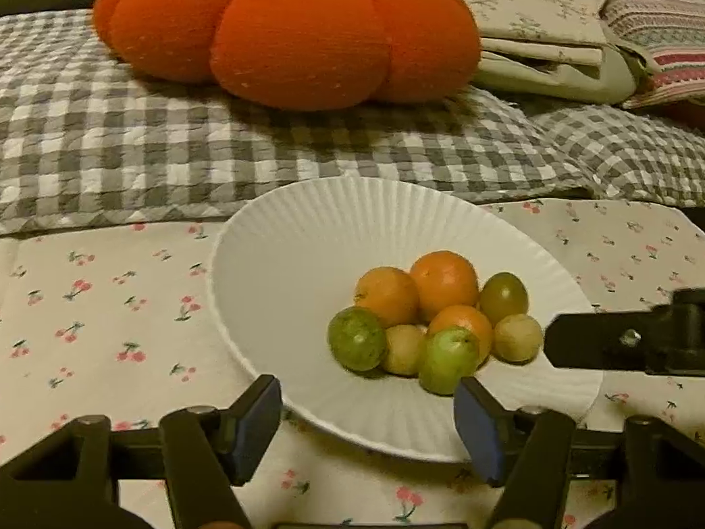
which is narrower irl: the green fruit @ <354, 334> or the orange pumpkin cushion @ <282, 35>?
The green fruit.
Is the yellow fruit @ <387, 294> broader than 2 cm? (Y/N)
Y.
Which direction in the image, down or up, should the orange pumpkin cushion @ <282, 35> be moved toward the yellow fruit @ <387, 294>?
Down.
To drag the green fruit @ <354, 334> across to the orange pumpkin cushion @ <282, 35>, does it go up or down in the image?
Up.
